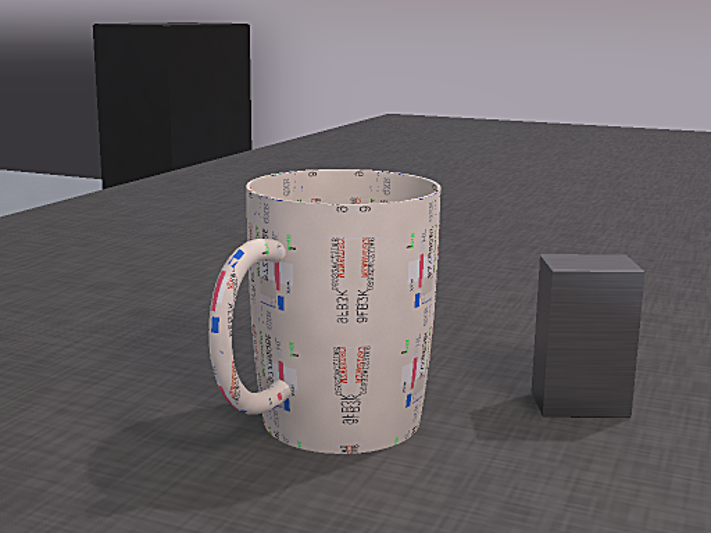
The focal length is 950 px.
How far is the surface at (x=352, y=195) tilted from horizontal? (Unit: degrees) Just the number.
90
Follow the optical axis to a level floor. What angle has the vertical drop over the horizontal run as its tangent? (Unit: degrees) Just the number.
15
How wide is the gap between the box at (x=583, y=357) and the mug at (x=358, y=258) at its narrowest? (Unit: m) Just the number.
0.059
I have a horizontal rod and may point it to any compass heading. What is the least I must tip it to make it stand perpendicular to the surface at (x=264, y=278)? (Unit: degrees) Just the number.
1
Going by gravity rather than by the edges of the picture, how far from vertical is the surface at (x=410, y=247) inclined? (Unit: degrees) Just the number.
1
